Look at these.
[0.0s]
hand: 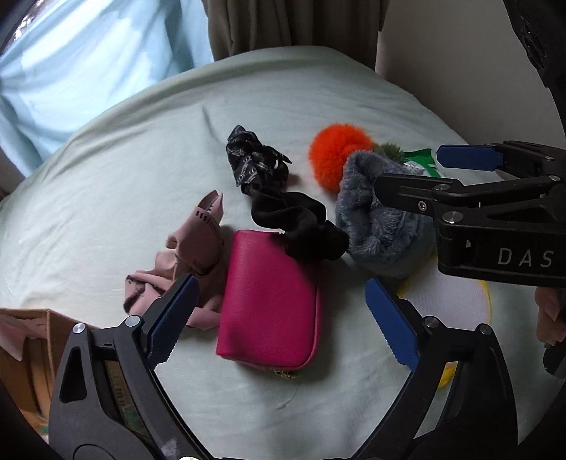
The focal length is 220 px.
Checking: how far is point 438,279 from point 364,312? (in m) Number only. 0.069
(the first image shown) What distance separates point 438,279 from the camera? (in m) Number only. 0.131
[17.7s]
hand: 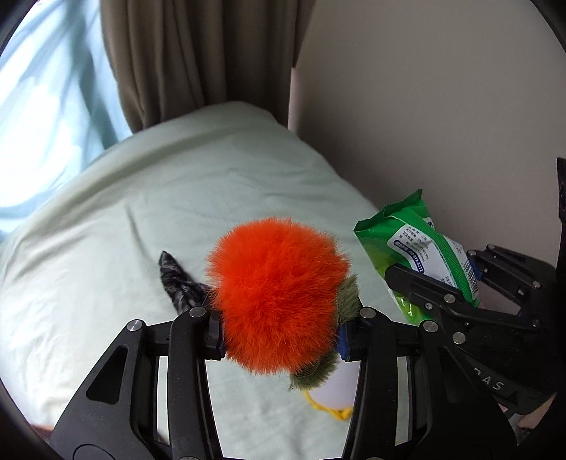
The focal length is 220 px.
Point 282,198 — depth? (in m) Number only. 0.339
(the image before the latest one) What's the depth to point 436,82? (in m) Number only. 0.363
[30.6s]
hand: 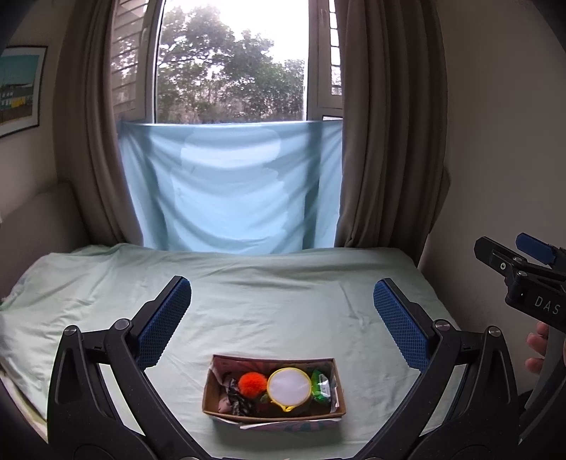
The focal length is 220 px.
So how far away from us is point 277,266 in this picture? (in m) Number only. 0.826
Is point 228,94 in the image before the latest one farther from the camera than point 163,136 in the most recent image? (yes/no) no
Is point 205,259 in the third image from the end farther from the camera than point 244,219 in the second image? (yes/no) no
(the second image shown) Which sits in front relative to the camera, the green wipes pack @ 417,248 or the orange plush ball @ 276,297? orange plush ball
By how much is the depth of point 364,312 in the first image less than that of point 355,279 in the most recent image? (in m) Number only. 0.664
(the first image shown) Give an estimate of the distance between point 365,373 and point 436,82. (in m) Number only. 0.631
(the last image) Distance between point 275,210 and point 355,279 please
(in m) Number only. 0.526
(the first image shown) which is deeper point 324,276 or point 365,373 point 324,276
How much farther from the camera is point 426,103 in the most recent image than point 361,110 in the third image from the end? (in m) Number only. 0.429
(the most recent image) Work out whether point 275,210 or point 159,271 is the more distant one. point 275,210
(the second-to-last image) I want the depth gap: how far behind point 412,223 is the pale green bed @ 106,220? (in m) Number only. 0.162
